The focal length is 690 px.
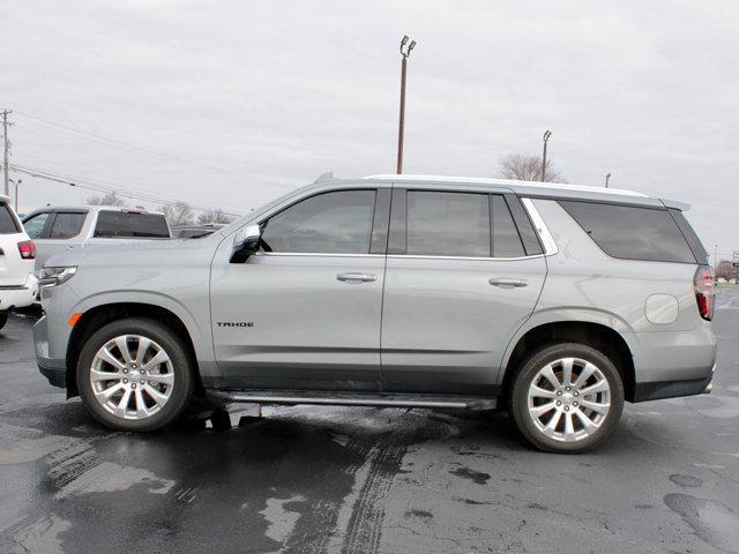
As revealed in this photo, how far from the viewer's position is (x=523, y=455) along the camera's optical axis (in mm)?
4781

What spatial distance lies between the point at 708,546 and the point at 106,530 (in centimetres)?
293

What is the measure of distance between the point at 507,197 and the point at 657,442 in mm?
2230

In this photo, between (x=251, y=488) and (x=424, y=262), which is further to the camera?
(x=424, y=262)

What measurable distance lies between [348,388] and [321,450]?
47cm

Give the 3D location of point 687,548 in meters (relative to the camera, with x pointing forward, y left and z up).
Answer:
(3.32, -1.54, -1.31)

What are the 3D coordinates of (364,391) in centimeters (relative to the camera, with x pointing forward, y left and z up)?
(488, 4, -82)

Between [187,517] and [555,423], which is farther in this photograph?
[555,423]

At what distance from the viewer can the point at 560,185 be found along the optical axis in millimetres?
5102

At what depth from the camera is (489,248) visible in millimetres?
4793

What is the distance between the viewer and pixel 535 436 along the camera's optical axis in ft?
15.7

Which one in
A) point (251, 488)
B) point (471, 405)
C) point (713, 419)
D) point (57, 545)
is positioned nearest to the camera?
point (57, 545)

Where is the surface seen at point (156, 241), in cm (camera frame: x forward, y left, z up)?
(512, 159, 26)

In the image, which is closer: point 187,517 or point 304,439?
point 187,517

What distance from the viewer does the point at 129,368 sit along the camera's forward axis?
16.1 ft

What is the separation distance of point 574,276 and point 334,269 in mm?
1659

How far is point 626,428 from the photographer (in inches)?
221

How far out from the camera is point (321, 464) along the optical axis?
4.41 m

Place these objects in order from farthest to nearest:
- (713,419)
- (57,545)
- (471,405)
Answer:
(713,419) > (471,405) > (57,545)

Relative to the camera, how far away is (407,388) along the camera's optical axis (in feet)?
15.8

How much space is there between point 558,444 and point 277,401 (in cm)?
197

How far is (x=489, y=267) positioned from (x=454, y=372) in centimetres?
76

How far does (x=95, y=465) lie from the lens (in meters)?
4.28
